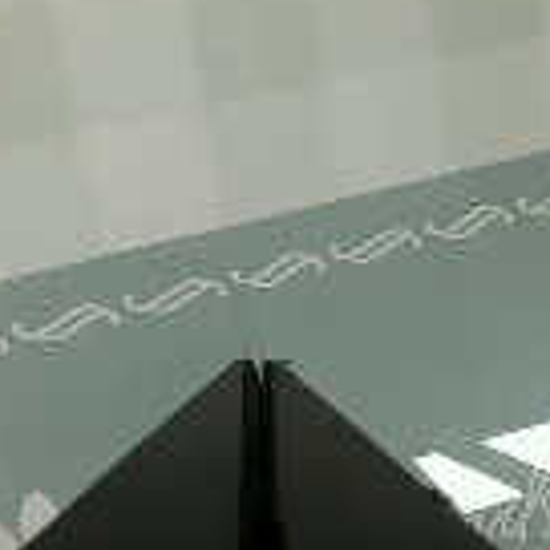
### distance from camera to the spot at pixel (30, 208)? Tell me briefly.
The spot at pixel (30, 208) appears at a camera distance of 28.9 centimeters.

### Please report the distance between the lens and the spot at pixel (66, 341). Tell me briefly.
The spot at pixel (66, 341) has a depth from the camera of 30.3 centimeters.

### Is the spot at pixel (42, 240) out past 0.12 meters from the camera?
yes

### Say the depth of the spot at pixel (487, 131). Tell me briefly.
The z-distance from the camera to the spot at pixel (487, 131) is 32.5 centimeters.

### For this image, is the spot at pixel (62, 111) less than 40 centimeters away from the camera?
yes

